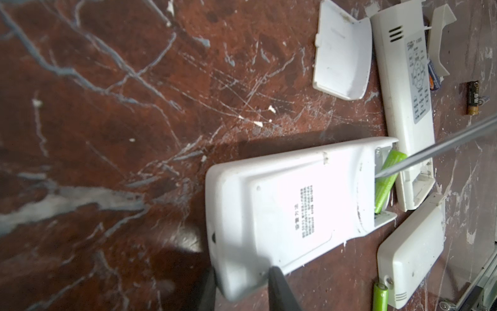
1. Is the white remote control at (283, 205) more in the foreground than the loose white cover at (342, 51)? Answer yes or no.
yes
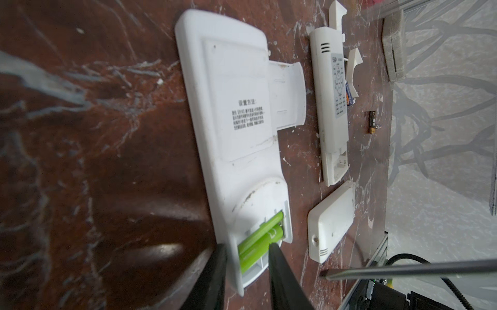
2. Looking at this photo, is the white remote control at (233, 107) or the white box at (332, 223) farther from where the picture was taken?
That's the white box.
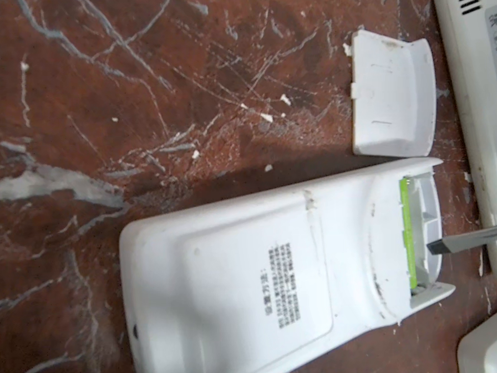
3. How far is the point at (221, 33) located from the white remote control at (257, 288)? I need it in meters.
0.080m or so.
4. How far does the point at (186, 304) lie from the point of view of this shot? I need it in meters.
The camera is 0.100m from the point at (186, 304).
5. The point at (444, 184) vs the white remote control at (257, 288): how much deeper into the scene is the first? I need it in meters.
About 0.096m.
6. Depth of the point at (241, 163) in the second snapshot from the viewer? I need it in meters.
About 0.094m.
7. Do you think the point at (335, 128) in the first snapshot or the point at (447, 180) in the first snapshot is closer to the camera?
It's the point at (335, 128) in the first snapshot.
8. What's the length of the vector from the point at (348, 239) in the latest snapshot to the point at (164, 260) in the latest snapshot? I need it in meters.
My estimate is 0.071m.
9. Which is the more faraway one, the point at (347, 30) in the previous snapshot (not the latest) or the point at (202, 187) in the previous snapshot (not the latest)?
That would be the point at (347, 30) in the previous snapshot (not the latest).
